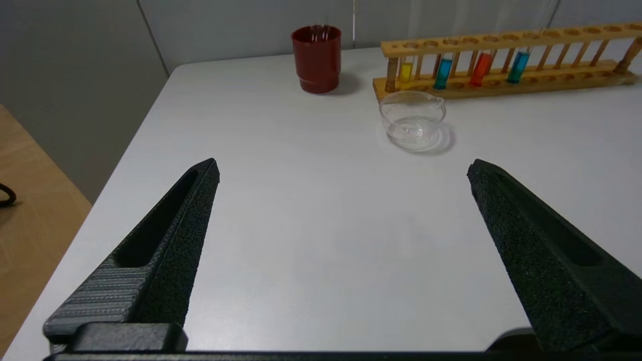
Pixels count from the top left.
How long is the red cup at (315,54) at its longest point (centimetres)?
My estimate is 11.4 centimeters.

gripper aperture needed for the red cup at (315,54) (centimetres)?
I'd estimate 7.3 centimeters.

